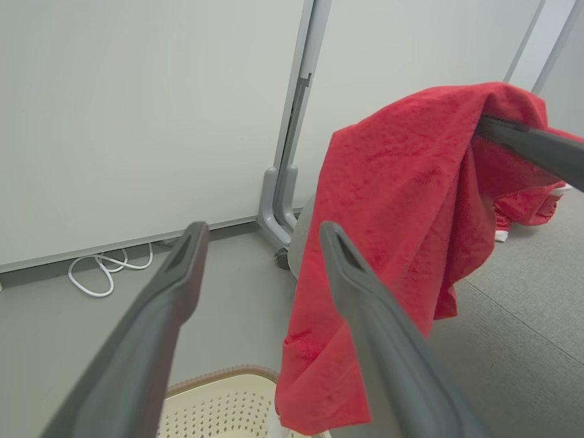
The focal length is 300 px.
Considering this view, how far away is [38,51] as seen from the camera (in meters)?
0.43

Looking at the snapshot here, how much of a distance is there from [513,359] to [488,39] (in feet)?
3.83

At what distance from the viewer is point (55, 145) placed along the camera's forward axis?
51.6cm

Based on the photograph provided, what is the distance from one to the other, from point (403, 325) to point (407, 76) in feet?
3.50

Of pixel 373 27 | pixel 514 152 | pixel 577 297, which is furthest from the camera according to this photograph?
pixel 373 27

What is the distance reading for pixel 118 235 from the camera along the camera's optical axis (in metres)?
0.69

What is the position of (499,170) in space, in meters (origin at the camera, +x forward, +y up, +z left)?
(0.180, 0.029, -0.123)

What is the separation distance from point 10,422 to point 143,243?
0.42 meters

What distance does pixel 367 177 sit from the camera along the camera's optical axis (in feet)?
0.62

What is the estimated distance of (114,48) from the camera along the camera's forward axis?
1.614 feet

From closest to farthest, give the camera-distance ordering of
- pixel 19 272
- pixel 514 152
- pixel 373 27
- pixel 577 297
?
pixel 514 152, pixel 577 297, pixel 19 272, pixel 373 27

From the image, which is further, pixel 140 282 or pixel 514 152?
pixel 140 282

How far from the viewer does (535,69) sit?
1.19 m

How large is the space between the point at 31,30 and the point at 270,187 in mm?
619

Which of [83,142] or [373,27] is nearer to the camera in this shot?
[83,142]

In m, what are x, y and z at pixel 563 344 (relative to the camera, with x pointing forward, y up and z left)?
(0.330, -0.137, -0.296)

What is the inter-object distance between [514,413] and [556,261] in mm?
221

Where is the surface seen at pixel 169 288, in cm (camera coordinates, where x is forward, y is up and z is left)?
(7.4, -1.8, 3.1)

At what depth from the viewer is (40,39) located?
1.399 feet

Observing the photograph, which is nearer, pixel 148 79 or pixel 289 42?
pixel 148 79

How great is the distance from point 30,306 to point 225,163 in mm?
536

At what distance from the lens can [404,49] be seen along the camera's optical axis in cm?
88.2

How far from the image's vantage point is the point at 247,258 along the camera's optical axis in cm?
86.4
